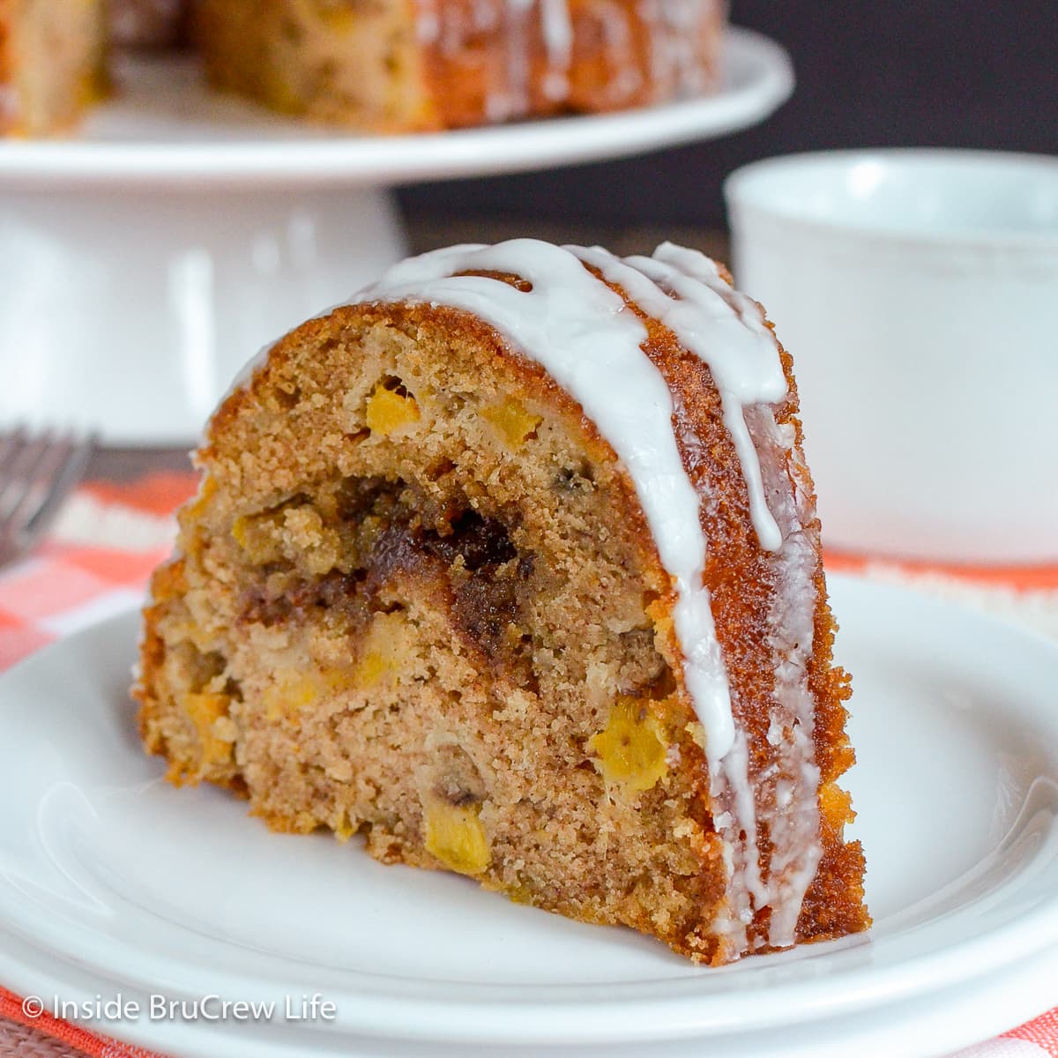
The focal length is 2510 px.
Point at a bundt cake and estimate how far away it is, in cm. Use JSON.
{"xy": [525, 599], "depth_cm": 30.8}
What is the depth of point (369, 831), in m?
0.327
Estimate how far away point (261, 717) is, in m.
0.334
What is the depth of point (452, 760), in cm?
32.0
